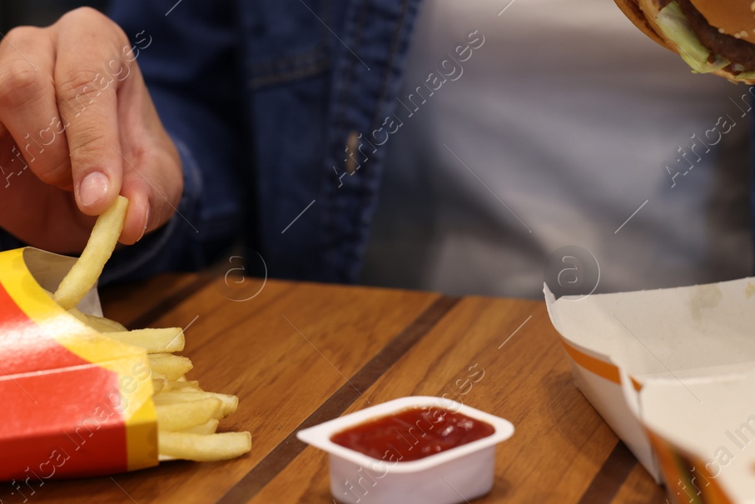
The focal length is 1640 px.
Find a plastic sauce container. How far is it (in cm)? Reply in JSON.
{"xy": [409, 456], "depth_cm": 44.8}
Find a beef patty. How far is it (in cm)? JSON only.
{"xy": [704, 27], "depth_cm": 52.3}
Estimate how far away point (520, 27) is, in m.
0.69
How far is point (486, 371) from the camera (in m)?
0.52
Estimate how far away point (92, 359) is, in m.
0.46
